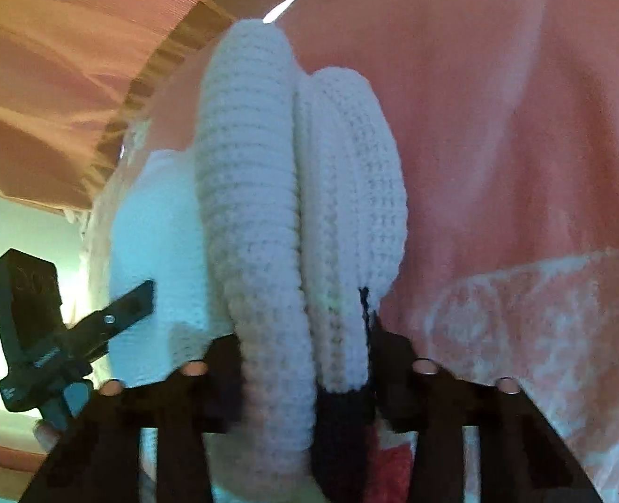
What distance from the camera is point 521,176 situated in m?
0.097

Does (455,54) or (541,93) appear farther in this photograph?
(455,54)

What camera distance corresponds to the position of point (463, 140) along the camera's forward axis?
0.377 feet

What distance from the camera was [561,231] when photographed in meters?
0.083

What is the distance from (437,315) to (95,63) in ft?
1.826

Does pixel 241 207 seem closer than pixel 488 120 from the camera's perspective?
Yes

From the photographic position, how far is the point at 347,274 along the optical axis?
0.085 metres

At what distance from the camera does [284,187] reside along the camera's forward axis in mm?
84

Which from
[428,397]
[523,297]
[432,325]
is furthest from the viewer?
[432,325]

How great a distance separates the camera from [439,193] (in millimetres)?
119

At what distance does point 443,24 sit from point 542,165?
0.115 metres

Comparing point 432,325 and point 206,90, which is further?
point 432,325

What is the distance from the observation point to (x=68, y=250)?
70.2 centimetres

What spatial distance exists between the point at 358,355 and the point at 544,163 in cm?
11.1

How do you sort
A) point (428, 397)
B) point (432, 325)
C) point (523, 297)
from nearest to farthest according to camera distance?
point (428, 397), point (523, 297), point (432, 325)

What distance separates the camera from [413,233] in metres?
0.124

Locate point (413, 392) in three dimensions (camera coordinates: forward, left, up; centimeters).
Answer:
(7.2, -3.0, -4.1)

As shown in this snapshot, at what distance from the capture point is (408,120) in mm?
135

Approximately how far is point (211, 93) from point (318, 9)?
0.766 feet

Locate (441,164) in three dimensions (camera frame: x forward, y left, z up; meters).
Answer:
(0.121, -0.062, 0.040)

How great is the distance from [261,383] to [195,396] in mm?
21

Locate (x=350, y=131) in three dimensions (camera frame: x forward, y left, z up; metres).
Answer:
(0.100, -0.015, 0.045)

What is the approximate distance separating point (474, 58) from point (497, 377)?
158mm
